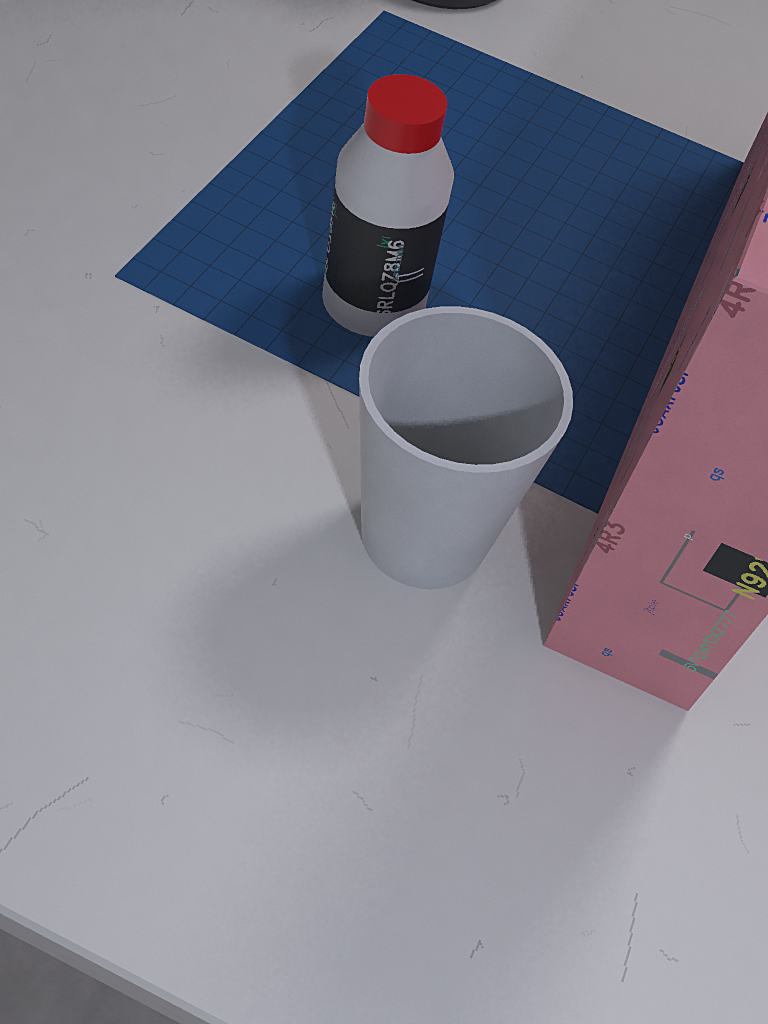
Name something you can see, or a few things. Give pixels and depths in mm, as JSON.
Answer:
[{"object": "cup", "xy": [459, 415], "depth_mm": 423}]

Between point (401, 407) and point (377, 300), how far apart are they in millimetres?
83

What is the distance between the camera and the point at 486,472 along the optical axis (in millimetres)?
351

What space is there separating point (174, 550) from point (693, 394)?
20.7 cm

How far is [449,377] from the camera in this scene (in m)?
0.410

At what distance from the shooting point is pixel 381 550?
41.7 centimetres

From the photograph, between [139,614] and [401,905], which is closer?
[401,905]

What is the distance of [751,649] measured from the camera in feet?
1.417

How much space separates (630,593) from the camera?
1.230 ft

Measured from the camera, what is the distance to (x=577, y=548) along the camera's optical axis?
0.448 meters

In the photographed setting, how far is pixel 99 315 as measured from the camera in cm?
48.5

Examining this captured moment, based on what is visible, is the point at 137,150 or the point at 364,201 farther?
the point at 137,150

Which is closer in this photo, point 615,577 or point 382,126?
point 615,577

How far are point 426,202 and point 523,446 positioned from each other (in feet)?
0.354

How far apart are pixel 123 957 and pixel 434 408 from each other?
0.213 m

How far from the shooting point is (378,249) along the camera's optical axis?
0.456 m

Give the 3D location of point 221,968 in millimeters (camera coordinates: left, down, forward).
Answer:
(49, 138, 344)

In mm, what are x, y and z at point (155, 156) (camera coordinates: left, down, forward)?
(110, -170, 547)
